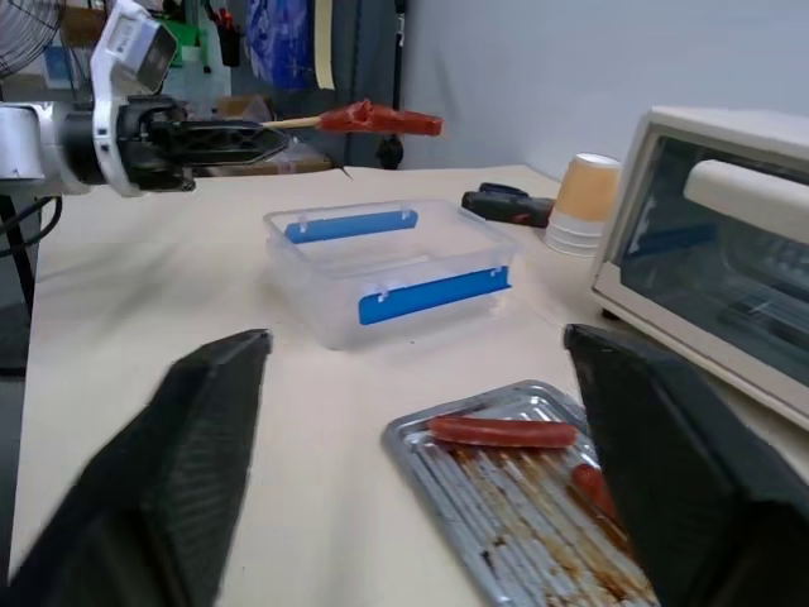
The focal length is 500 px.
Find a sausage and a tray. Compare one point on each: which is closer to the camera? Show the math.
Sausage: pixel (470, 430), depth ≈ 30.6 cm
Tray: pixel (532, 543), depth ≈ 25.7 cm
Depths: 25.7 < 30.6
Closer: tray
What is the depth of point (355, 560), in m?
0.238
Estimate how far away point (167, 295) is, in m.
0.431
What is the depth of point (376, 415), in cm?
32.8
